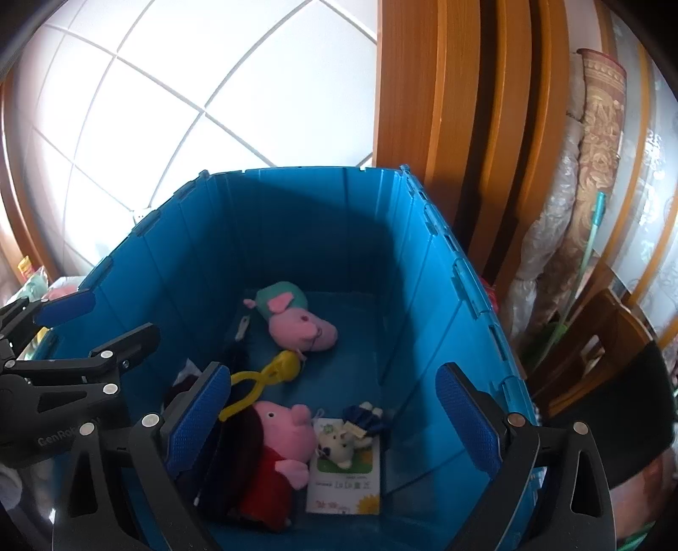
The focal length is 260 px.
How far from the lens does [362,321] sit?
53.9 centimetres

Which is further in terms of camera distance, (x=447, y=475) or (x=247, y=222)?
(x=247, y=222)

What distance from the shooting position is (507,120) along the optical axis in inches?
15.10

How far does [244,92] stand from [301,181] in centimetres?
30.5

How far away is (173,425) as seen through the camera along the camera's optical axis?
65mm

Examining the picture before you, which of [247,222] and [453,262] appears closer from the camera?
[453,262]

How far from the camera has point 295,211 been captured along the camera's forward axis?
0.487m

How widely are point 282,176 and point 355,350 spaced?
0.350 m

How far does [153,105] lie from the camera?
439 mm

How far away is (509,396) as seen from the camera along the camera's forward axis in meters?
0.117

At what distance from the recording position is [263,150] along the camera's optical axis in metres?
0.569

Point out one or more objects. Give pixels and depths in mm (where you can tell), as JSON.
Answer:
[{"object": "white booklet", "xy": [343, 483], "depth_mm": 296}, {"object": "wooden chair", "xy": [602, 352]}]

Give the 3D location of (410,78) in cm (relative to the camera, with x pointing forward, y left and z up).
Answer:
(37.9, -14.7, 41.5)

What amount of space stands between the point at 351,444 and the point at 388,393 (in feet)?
0.326

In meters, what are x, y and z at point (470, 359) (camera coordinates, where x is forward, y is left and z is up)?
(0.167, -0.096, -0.049)

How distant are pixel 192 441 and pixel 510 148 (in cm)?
67.0

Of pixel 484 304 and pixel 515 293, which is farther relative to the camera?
pixel 515 293

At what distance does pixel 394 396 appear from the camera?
1.114 ft
